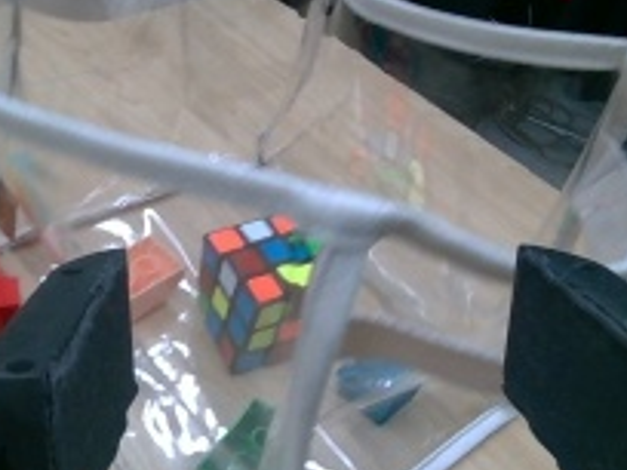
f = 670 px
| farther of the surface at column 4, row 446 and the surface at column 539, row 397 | The surface at column 539, row 397. |
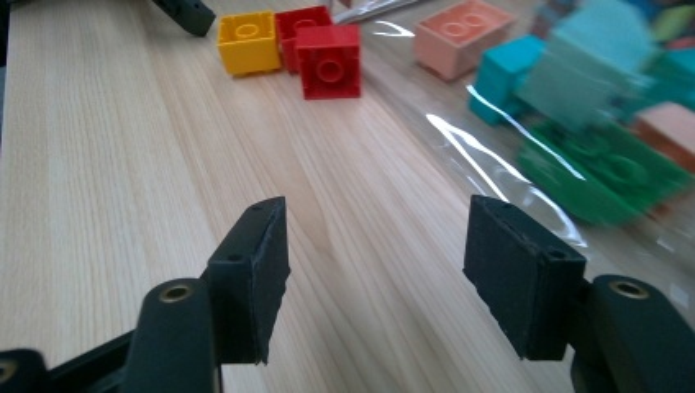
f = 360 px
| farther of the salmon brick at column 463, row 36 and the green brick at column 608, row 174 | The salmon brick. |
